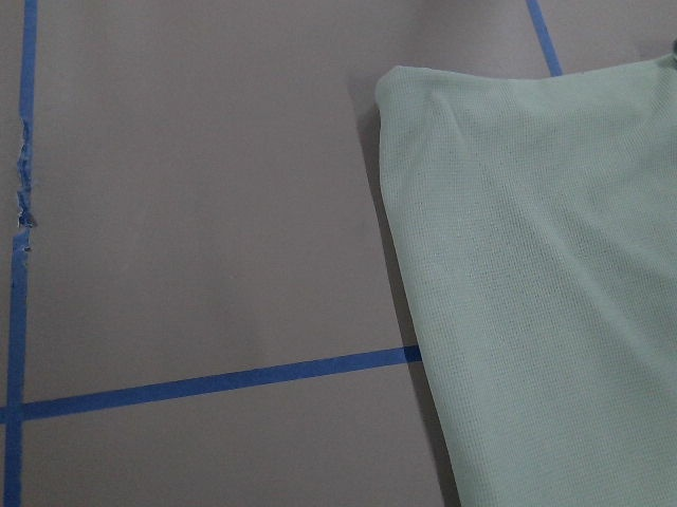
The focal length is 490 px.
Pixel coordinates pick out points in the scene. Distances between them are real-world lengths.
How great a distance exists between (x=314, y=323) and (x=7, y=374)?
0.615 ft

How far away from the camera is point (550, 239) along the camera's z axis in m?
0.34

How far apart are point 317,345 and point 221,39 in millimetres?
245

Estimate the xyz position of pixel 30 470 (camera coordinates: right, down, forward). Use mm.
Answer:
(-177, 123, 280)

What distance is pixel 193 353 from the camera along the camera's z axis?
1.001 ft

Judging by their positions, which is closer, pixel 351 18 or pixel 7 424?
pixel 7 424

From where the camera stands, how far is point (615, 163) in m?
0.36

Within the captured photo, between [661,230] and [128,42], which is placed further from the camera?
[128,42]

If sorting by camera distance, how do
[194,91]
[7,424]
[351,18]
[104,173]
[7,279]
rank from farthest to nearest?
[351,18]
[194,91]
[104,173]
[7,279]
[7,424]

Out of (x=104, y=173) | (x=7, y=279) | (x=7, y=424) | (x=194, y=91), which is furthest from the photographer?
(x=194, y=91)

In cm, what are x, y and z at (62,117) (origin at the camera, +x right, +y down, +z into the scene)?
(-19.6, -9.9, 34.9)

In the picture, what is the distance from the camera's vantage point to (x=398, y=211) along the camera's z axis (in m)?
0.34

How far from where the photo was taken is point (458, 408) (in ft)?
0.98

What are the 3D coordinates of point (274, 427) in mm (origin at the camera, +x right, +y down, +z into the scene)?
(-39, 102, 295)

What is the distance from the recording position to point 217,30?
379 mm

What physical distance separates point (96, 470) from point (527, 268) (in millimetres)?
294

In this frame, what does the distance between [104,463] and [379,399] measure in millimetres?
165

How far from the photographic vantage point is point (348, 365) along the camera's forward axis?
1.010ft

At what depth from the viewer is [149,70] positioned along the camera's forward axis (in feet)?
1.20

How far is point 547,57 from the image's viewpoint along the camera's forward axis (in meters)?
0.39

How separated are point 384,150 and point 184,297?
0.17 meters

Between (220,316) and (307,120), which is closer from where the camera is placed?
(220,316)

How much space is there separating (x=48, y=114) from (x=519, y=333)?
0.36 metres
